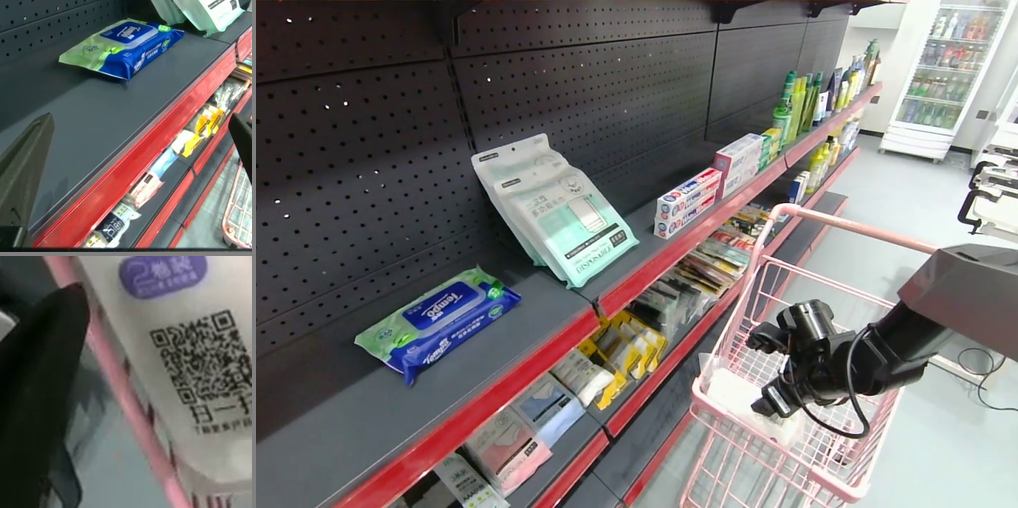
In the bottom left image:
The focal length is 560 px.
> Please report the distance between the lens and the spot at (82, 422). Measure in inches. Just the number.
38.4
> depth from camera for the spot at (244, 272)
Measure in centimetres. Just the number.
14.6
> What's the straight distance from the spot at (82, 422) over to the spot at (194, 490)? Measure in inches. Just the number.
30.9
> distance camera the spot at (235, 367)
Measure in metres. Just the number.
0.157
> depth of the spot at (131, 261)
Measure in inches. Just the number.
6.0
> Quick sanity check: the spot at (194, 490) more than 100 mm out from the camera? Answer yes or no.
yes
